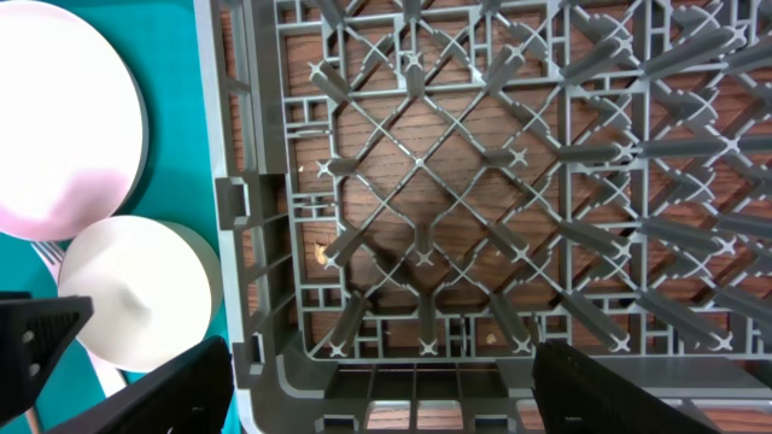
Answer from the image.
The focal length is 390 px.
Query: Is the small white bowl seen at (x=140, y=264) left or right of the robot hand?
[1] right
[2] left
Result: [2]
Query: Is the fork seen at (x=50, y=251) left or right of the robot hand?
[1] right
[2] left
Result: [2]
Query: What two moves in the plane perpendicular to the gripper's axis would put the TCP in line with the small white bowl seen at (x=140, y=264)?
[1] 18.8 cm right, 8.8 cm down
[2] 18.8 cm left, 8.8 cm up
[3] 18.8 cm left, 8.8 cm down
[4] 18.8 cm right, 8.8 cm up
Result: [3]
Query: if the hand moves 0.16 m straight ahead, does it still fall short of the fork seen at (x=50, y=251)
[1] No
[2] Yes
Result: [2]
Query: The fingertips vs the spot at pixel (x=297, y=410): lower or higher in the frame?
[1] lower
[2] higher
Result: [2]
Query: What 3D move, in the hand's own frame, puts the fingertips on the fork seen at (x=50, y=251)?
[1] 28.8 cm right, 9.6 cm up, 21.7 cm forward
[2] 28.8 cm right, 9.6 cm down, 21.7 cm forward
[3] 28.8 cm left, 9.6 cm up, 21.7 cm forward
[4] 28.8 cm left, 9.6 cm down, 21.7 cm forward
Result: [4]
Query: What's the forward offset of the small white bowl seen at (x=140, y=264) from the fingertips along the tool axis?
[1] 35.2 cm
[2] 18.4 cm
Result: [2]
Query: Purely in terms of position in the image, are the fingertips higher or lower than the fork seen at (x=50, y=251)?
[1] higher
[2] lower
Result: [2]
